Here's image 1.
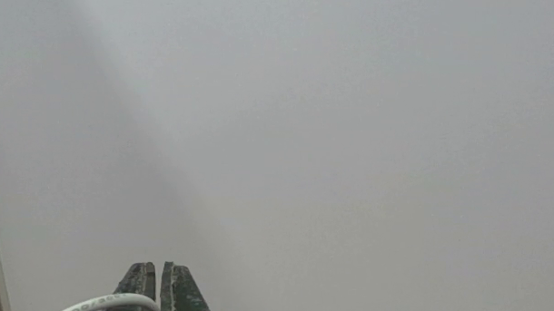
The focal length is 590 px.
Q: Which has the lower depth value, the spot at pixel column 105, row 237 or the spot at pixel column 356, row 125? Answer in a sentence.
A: The spot at pixel column 356, row 125 is the nearer one.
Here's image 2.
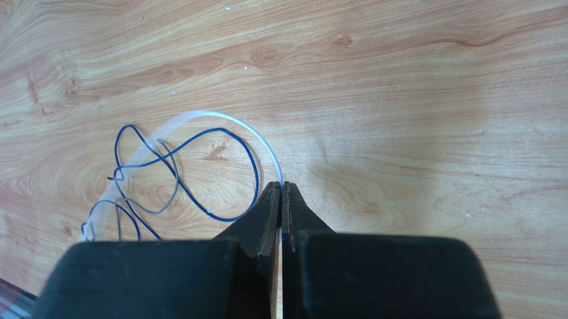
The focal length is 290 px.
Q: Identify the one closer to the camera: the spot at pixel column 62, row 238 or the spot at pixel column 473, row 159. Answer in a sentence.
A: The closer one is the spot at pixel column 473, row 159.
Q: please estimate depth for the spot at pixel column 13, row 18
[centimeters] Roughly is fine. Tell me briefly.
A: 33 cm or so.
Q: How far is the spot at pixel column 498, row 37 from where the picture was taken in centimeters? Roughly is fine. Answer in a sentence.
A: I'd estimate 12 cm.
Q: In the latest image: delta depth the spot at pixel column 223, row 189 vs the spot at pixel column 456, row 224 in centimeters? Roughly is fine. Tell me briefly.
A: 7 cm farther.
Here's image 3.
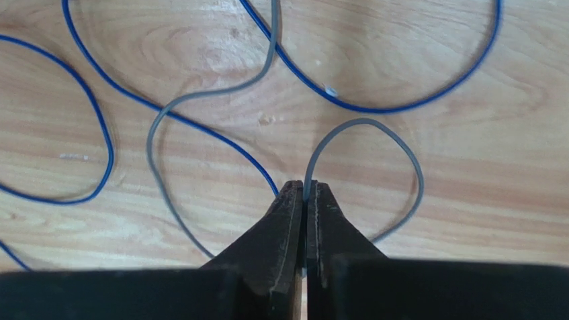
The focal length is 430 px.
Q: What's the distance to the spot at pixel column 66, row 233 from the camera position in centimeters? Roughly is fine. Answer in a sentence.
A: The depth is 21 cm.
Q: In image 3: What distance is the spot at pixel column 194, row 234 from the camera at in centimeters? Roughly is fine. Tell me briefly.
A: Looks like 20 cm.
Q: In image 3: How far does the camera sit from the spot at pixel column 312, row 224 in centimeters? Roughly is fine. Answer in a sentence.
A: Its depth is about 10 cm.
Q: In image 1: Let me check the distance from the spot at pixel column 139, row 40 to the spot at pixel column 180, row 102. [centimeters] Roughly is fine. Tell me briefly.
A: Somewhere around 6 cm.
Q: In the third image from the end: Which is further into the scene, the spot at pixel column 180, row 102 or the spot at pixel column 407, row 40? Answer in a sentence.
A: That would be the spot at pixel column 180, row 102.
